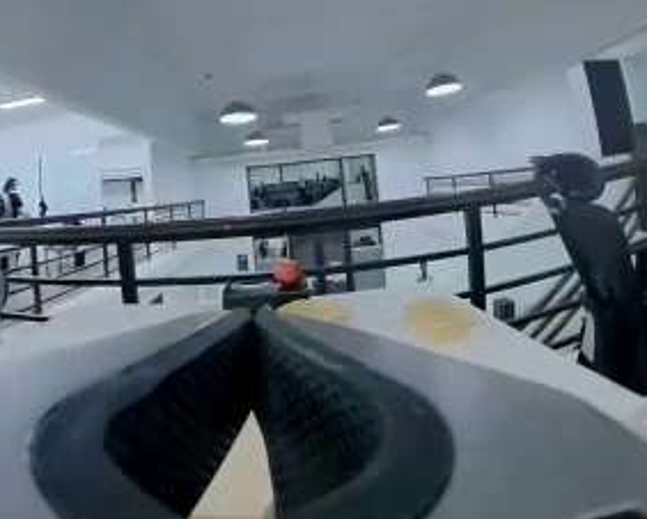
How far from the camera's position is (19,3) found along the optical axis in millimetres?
1547

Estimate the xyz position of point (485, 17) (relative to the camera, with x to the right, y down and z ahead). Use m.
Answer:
(2.543, -3.271, 4.103)

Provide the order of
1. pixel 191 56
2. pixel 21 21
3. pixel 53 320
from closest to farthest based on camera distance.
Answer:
pixel 53 320 → pixel 21 21 → pixel 191 56

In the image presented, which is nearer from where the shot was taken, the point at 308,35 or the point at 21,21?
the point at 21,21

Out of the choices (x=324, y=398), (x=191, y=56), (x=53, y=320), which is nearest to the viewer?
(x=324, y=398)

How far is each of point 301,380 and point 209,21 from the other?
15.168 ft

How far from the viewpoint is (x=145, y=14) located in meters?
2.93

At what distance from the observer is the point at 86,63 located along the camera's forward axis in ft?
8.66

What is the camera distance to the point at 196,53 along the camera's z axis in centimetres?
404.8

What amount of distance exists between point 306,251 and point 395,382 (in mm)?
8560

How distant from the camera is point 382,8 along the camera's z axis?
384.2cm

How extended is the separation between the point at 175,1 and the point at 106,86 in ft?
4.33

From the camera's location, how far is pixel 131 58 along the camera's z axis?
3280 mm

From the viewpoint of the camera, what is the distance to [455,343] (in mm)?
750

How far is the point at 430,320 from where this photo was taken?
2.871ft

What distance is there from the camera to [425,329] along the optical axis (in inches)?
32.86

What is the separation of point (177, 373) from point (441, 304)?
3.050 ft

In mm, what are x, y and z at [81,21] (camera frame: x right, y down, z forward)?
(-2320, -2158, 2253)

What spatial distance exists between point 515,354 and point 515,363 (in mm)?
33

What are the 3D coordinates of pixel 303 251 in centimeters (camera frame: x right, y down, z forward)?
(-46.4, -18.3, 861.9)

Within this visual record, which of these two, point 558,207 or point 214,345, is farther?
point 558,207

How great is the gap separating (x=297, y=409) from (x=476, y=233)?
1465 millimetres
